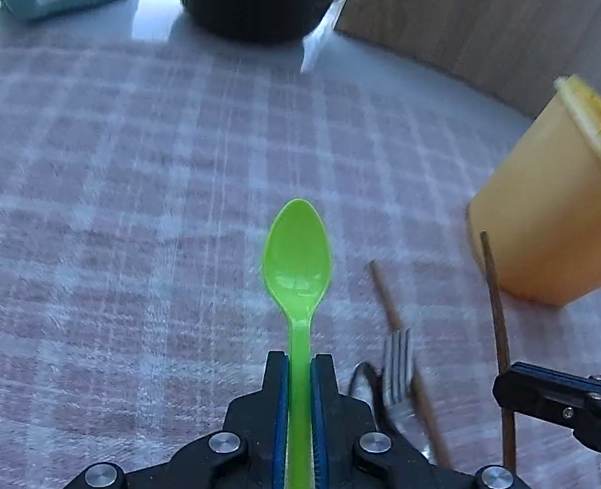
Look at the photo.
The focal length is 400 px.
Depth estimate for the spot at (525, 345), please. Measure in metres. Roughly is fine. around 0.23 metres
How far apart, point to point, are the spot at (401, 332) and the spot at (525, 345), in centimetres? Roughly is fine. around 11 centimetres
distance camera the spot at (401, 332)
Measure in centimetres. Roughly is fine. around 20 centimetres
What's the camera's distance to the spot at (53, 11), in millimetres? around 252 millimetres
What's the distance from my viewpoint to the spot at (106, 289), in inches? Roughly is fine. around 6 inches
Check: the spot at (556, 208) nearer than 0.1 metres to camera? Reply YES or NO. NO
